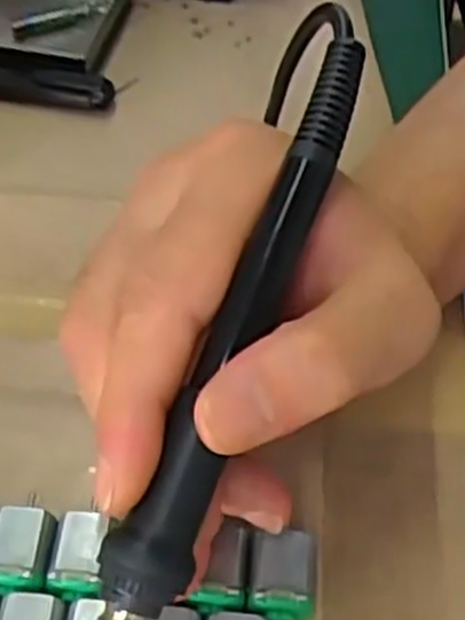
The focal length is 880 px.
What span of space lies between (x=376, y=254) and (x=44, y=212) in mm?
171

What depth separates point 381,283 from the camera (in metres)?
0.214

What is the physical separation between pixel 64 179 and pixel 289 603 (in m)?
0.204

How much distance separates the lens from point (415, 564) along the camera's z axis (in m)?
0.261

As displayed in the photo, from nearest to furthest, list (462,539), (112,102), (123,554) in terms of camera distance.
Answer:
(123,554), (462,539), (112,102)

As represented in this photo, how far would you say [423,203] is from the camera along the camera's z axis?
269 mm

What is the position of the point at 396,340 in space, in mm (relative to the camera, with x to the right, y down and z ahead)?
(39, 8, 207)

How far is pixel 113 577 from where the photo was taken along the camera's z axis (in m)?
0.189

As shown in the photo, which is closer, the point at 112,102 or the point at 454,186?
the point at 454,186

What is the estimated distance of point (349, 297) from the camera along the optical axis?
0.207 metres

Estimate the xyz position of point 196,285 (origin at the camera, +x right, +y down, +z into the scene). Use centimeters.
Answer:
(-0.8, -0.5, 20.5)

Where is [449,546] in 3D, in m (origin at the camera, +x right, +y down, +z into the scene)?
(0.068, 0.074, 0.267)

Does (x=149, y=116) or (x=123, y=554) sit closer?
(x=123, y=554)

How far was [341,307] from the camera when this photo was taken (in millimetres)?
203

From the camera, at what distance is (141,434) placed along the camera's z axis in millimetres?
194

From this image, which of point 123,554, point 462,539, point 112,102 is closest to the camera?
point 123,554

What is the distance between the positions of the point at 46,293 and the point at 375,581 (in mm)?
158

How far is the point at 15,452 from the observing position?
0.280 metres

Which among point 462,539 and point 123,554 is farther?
point 462,539

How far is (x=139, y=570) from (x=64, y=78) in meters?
0.262

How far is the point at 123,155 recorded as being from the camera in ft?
1.242

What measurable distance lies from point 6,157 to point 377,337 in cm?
22.4

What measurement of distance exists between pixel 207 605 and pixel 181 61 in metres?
0.273
